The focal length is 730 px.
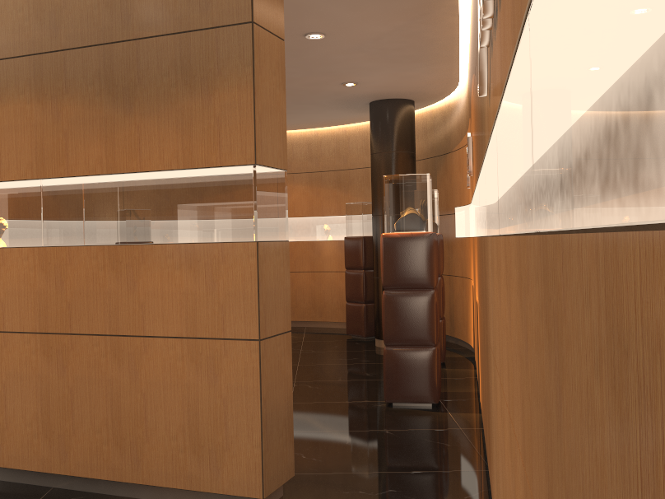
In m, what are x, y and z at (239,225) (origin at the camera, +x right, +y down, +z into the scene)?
(-0.49, -0.13, 3.85)

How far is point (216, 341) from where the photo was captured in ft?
12.8

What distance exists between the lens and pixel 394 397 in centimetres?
631

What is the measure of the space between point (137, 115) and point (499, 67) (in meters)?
2.45

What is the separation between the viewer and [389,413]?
608 centimetres

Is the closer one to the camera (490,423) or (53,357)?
(490,423)

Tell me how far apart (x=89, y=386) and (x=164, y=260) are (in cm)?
89

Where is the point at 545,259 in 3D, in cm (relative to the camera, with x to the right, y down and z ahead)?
(32, 2, 112)

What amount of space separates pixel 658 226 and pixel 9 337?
14.8 feet

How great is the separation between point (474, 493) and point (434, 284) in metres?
2.35

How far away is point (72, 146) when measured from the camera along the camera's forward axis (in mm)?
4217

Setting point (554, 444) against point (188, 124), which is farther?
point (188, 124)

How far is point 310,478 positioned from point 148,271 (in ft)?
5.28

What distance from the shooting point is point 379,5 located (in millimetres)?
5796

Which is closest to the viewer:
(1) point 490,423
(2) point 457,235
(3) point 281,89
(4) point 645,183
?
(4) point 645,183

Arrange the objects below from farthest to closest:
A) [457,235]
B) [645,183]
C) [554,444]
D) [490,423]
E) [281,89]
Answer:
[457,235] → [281,89] → [490,423] → [554,444] → [645,183]

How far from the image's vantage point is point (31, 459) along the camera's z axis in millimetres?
4364

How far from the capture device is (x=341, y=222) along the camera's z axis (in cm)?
1198

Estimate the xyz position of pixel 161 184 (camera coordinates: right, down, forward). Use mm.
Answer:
(-945, -362, 4011)

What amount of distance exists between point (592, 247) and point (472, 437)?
486 cm

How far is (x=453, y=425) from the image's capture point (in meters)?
5.67

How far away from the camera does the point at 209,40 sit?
3.89 meters
